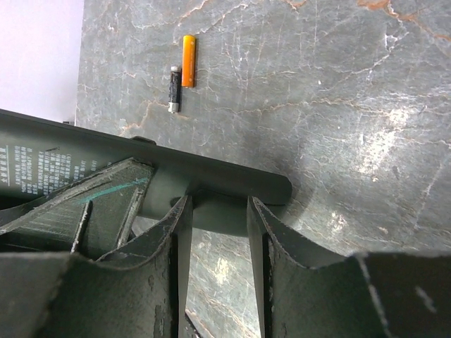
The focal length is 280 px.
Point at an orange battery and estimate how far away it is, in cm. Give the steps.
Location: (188, 61)
Opposite edges: (187, 87), (189, 35)
Size in the image = √((189 − 187)² + (87 − 35)²) = 52 px
Real size ≈ 4.3 cm
Depth = focal length × real size / size in the image = 280 × 4.3 / 52 = 23.2 cm
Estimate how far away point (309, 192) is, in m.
0.17
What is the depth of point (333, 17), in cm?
15.1
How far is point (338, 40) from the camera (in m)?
0.15
